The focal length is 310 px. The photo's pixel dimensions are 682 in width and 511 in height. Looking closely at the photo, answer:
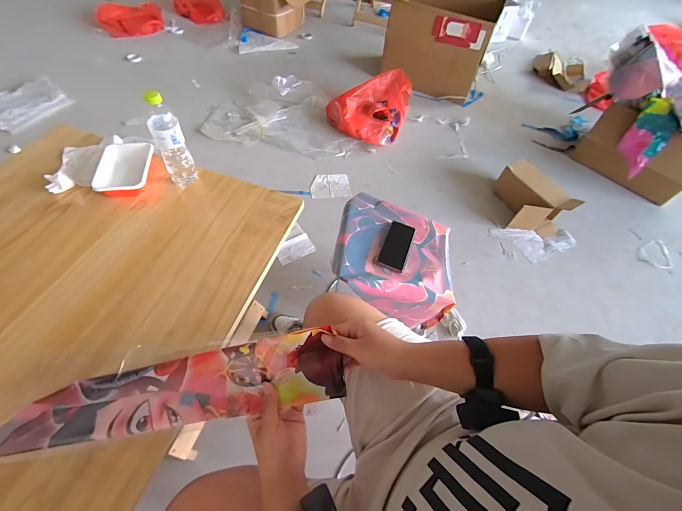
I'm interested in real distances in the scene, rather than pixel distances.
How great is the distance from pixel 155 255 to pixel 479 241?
1.233 metres

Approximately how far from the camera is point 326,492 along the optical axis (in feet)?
1.266

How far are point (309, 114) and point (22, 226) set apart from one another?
57.86 inches

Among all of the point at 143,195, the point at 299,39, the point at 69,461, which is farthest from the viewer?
the point at 299,39

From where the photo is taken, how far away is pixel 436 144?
1699 mm

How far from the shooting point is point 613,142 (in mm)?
1315

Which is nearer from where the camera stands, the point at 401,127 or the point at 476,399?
the point at 476,399

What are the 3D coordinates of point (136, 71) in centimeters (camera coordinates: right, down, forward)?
(-132.8, -120.0, 201.8)

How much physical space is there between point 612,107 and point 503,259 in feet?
2.643

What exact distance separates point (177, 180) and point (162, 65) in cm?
183.6

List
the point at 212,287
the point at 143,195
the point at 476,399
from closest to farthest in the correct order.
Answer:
the point at 476,399 → the point at 212,287 → the point at 143,195

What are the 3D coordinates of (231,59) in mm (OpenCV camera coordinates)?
(-769, -1372, 2173)

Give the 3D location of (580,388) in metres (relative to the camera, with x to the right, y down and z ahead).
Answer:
(0.262, 0.146, 0.339)

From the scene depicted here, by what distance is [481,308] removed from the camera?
124.1 centimetres

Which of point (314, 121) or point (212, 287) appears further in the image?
point (314, 121)

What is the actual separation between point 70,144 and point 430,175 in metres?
1.384

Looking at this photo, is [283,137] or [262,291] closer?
[262,291]

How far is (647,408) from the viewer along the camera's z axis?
231 mm

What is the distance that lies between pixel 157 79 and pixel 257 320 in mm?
1809

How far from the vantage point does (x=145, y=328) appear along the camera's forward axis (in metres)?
0.591

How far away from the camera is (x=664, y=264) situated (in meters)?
1.203

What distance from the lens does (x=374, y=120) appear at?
5.525 ft

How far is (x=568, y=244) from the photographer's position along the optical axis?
4.262 feet
